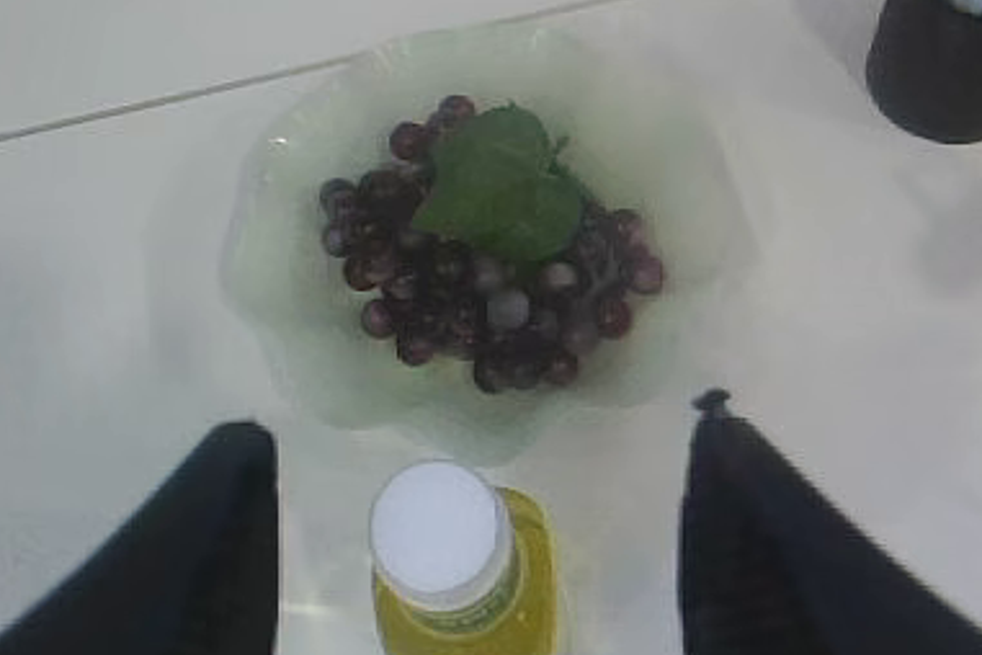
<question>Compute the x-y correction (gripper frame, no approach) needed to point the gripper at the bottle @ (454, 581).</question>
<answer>0.003 m left, 0.159 m down.</answer>
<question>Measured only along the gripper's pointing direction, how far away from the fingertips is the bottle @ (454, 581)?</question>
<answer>0.190 m forward.</answer>
